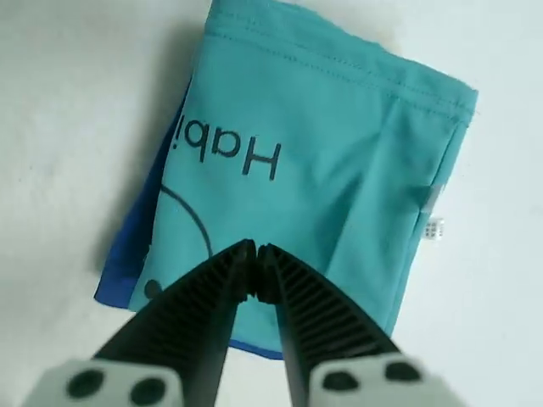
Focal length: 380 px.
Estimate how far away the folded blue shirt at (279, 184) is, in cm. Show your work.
Real span ≈ 14.6 cm
Opposite edges: (163, 141), (422, 237)
Span in the image = √((422 − 163)² + (237 − 141)²) = 276 px
Distance from the camera = focal length × real span ÷ span in the image = 380 × 14.6 ÷ 276 = 20.1 cm
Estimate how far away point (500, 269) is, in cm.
28.8
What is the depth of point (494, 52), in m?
0.244
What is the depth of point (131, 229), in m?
0.211
